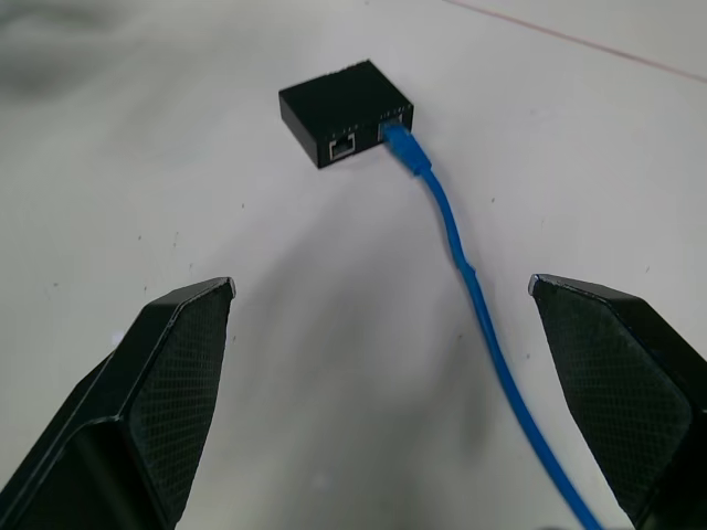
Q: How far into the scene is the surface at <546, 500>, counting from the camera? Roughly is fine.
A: 5 in.
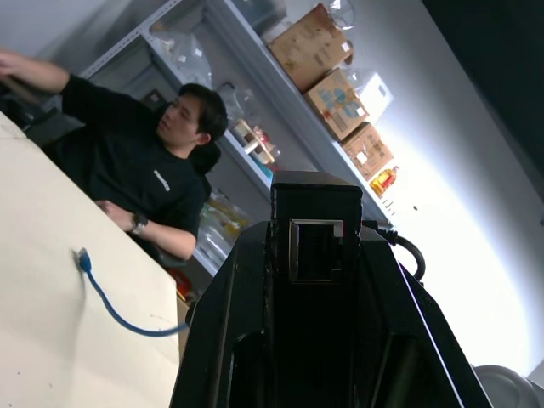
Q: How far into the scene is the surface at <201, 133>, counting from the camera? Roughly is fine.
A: 44 in.
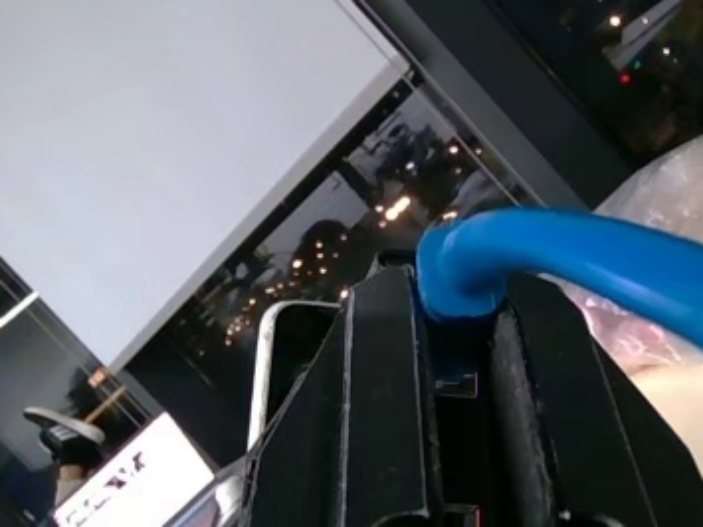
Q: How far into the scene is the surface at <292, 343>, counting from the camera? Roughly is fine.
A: 8 in.
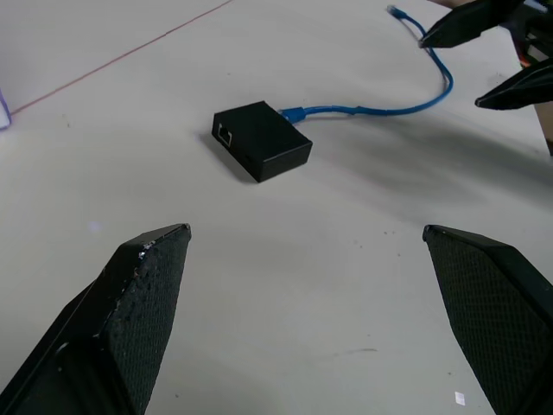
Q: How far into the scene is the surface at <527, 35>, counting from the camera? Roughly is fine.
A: 10 in.
